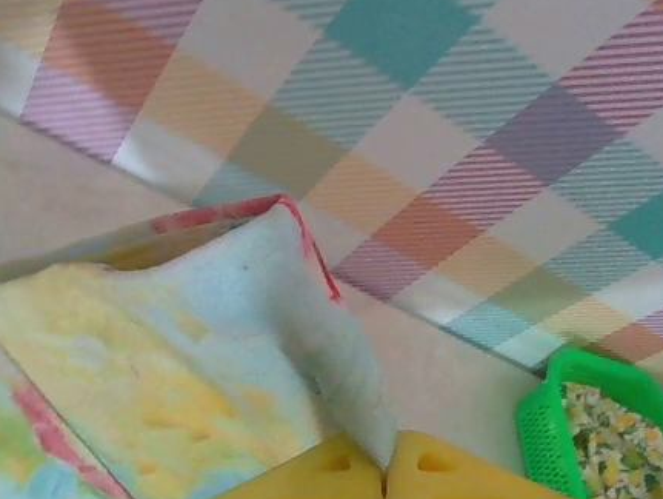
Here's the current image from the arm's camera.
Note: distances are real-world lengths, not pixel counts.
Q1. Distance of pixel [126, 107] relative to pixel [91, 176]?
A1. about 0.083 m

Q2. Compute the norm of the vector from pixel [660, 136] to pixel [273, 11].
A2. about 0.348 m

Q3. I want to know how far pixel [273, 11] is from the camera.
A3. about 0.466 m

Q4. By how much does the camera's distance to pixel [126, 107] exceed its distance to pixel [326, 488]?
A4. about 0.486 m

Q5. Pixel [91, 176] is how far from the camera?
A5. about 0.597 m

